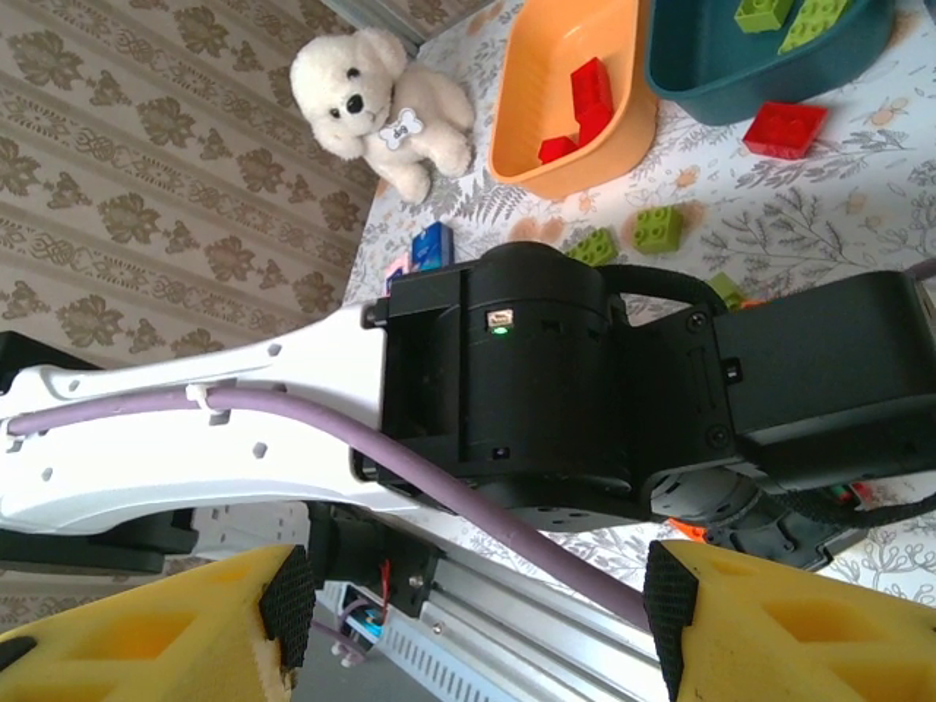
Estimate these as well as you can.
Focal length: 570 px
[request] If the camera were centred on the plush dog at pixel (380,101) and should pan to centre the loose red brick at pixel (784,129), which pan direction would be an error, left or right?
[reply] left
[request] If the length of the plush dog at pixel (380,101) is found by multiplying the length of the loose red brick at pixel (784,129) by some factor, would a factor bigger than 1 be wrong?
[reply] no
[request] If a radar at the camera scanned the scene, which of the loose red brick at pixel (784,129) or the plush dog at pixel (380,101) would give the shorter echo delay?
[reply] the loose red brick
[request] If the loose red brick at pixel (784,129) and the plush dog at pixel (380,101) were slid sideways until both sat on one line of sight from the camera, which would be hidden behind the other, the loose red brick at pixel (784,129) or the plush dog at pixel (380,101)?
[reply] the plush dog
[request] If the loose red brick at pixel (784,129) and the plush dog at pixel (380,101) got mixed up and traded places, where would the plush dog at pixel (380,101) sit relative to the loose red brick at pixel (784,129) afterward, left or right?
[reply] right
